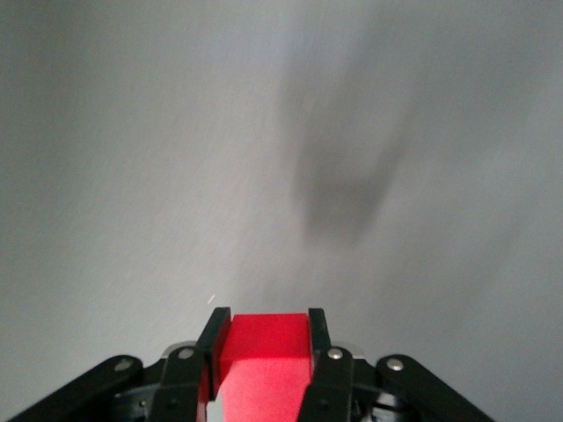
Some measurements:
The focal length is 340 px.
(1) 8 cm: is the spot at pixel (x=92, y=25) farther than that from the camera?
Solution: Yes
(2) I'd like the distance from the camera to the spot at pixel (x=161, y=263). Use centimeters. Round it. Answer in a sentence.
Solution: The camera is separated from the spot at pixel (x=161, y=263) by 24 cm.
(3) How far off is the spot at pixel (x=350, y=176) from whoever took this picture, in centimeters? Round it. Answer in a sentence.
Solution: The distance from the camera to the spot at pixel (x=350, y=176) is 21 cm.
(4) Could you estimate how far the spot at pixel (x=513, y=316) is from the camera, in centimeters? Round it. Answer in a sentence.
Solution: The z-distance from the camera to the spot at pixel (x=513, y=316) is 24 cm.
